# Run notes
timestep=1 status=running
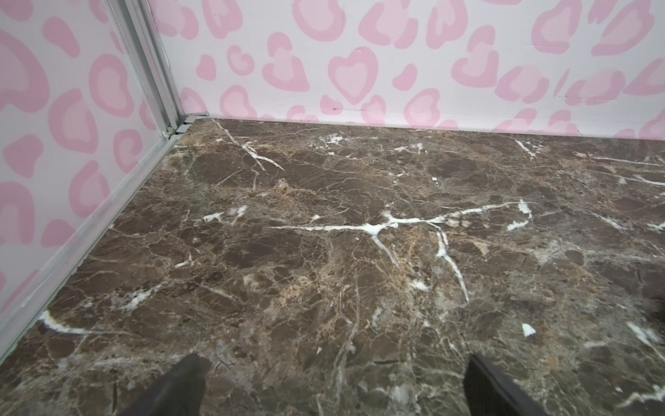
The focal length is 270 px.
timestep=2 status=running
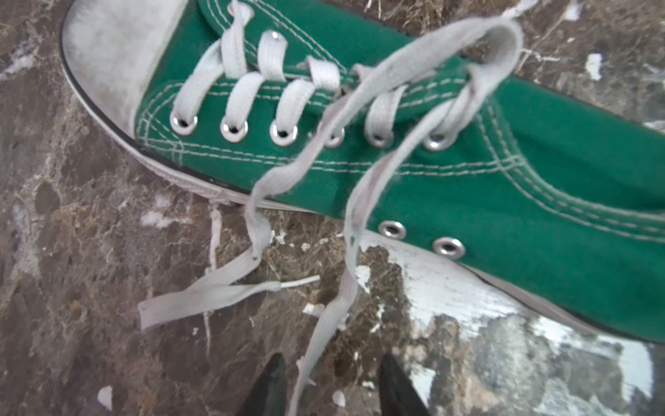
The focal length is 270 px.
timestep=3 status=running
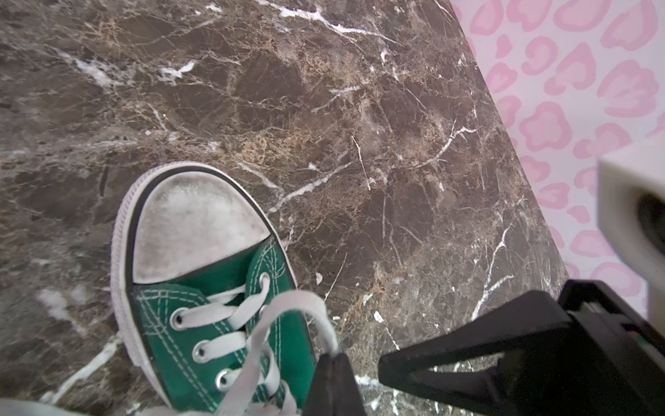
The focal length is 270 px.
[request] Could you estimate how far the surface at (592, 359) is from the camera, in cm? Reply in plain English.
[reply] Around 10.1 cm.
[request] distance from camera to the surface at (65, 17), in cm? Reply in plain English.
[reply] That's 16.6 cm.
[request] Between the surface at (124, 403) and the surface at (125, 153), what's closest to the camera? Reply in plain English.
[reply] Going with the surface at (124, 403).
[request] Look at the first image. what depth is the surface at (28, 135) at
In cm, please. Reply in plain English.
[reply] Roughly 26.3 cm.
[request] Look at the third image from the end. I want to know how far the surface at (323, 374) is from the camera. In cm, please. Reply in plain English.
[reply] Approximately 18.2 cm.
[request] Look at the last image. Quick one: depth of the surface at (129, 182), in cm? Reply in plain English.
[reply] Around 16.3 cm.
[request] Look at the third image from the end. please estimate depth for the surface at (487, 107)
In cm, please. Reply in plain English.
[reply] Its depth is about 43.4 cm.
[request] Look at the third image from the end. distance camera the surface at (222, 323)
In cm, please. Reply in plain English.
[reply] About 20.3 cm from the camera.
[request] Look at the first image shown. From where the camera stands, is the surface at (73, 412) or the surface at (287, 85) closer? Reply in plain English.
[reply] The surface at (73, 412), it seems.
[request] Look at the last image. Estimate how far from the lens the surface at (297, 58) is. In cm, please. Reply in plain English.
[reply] The camera is 26.7 cm from the surface at (297, 58).
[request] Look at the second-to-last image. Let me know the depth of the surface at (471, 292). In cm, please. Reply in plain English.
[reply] It's roughly 11.7 cm from the lens.
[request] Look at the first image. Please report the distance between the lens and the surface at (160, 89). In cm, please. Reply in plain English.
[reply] That's 41.2 cm.
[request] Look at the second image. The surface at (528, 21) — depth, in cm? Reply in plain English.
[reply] 12.6 cm or so.
